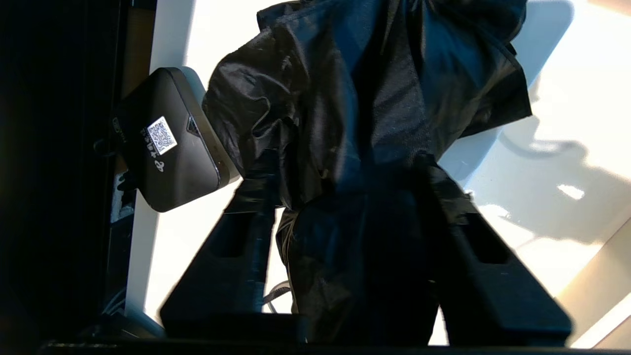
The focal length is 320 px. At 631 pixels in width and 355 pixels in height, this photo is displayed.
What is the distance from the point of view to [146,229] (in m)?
0.359

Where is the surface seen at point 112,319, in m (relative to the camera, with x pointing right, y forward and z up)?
(-0.263, 0.403, -0.181)

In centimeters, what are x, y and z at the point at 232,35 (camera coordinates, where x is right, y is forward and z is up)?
(-6.6, 24.5, 11.2)

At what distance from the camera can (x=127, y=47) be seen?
0.898 feet

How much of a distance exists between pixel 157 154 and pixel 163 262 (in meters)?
0.151

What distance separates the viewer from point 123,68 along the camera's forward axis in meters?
0.283

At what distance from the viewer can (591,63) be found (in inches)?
10.34

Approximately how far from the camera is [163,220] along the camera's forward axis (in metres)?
0.343

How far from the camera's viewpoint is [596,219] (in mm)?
295

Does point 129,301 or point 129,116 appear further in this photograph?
point 129,301

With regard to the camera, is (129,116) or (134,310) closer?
(129,116)

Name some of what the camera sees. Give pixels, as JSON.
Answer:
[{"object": "loose fabric", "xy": [374, 74]}]

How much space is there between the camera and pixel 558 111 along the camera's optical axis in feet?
0.924

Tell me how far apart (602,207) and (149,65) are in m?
0.434

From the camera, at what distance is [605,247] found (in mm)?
297

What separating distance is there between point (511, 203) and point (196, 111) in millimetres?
314

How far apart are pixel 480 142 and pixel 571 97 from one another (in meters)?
0.080
